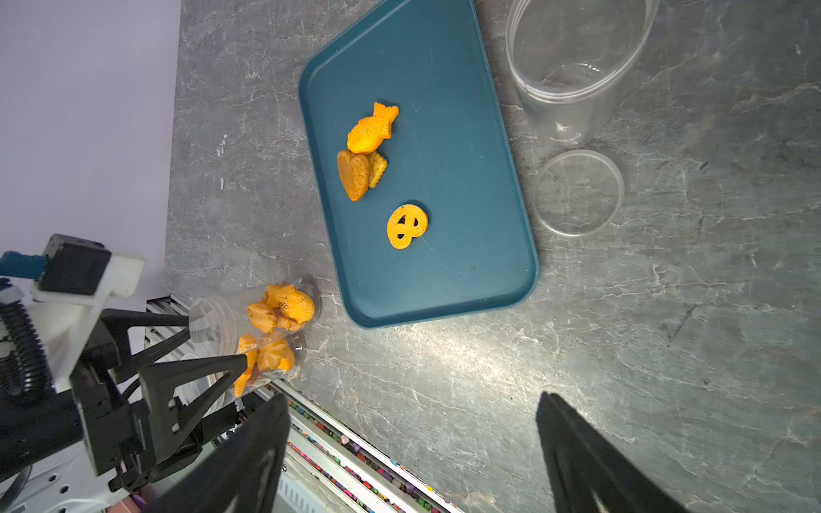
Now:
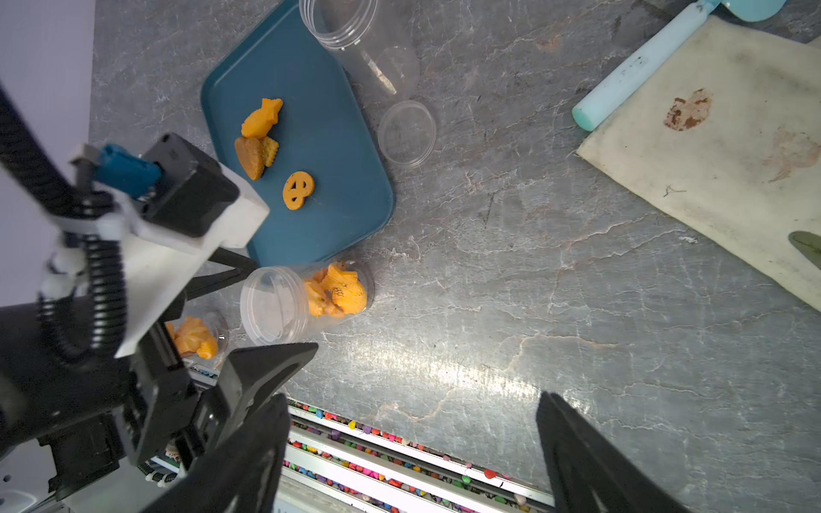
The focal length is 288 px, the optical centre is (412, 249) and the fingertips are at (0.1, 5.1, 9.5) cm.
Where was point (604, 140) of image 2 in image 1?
out of view
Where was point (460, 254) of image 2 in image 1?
[619, 367]
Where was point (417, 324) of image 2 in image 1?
[537, 425]
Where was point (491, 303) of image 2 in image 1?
[652, 441]
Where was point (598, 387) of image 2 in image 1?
out of view
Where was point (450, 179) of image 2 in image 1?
[627, 268]
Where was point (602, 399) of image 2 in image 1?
out of view
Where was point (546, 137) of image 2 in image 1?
[816, 250]
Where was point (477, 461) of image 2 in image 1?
out of view
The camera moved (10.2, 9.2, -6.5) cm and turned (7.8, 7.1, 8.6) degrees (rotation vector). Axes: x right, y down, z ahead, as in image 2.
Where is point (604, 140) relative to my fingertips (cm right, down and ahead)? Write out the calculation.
Same point in image 1: out of view, so can't triangulate
Depth ≈ 25.2 cm
Right of the camera ≈ 16.8 cm
Down from the camera ≈ -8.9 cm
From the fingertips = (right, down, depth) - fingertips = (16.8, -8.9, 25.2) - (0.1, 5.1, 9.5) = (16.7, -14.0, 15.7) cm
Would the fingertips close on that exact spot? no
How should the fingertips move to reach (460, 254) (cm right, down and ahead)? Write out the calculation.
Same point in image 1: (619, 367)
Lens distortion: small
With the camera's turn undone = (619, 367) rotated by (-7.8, -7.1, -8.6) degrees = (596, 374)
Disparity in x = 596 - 460 = 136 px
Pixels from centre = 596 - 412 = 184 px
Depth = (focal length × move right - pixels from centre × move ahead) / disparity = (288 × 10.2 - 184 × (-6.5)) / 136 = (2937.6 - (-1196)) / 136 = 4133.6 / 136 = 30.4 cm
Right of the camera = (x - centre x) × depth / focal length = (460 - 412) × 30.4 / 288 = 5.1 cm
Down from the camera = (y - centre y) × depth / focal length = (254 - 249) × 30.4 / 288 = 0.5 cm
From the fingertips = (right, down, depth) - fingertips = (5.1, 0.5, 30.4) - (0.1, 5.1, 9.5) = (5.0, -4.6, 20.9) cm
Would the fingertips close on that exact spot? no
